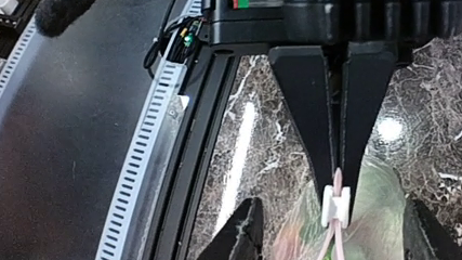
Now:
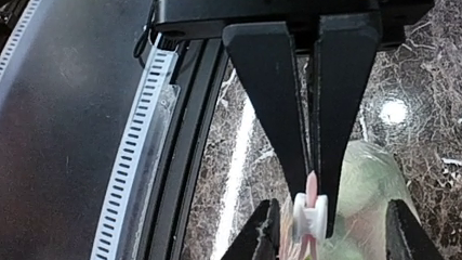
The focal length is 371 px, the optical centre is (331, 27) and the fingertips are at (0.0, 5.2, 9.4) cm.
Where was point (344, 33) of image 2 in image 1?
[368, 56]
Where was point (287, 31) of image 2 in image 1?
[322, 54]
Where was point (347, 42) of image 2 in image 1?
[370, 64]
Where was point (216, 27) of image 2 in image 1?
[262, 48]
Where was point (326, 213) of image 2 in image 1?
[348, 204]
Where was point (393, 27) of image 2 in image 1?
[403, 50]
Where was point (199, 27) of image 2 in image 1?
[248, 48]
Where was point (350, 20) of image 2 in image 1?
[372, 45]
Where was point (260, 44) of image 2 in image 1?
[300, 64]
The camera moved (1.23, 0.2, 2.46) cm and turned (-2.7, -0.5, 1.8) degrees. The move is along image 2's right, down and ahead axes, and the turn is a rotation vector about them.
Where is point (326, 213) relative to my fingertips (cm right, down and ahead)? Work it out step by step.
Same point in image 1: (348, 204)
Lens distortion: too large to triangulate
Depth by eye: about 11.1 cm
Right of the camera: about -0.2 cm
Down from the camera: about 6.1 cm
From the fingertips = (right, down, depth) - fingertips = (-0.2, 6.1, 11.1) - (0.0, 5.2, 9.4) = (-0.2, 0.9, 1.7) cm
Would the fingertips close on that exact spot? maybe
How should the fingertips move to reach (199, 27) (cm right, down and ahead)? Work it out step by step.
Same point in image 1: (248, 48)
Lens distortion: too large to triangulate
Depth by eye: about 11.1 cm
Right of the camera: about -4.1 cm
Down from the camera: about 0.0 cm
From the fingertips = (right, down, depth) - fingertips = (-4.1, 0.0, 11.1) - (0.0, 5.2, 9.4) = (-4.1, -5.2, 1.7) cm
Would the fingertips close on that exact spot? no
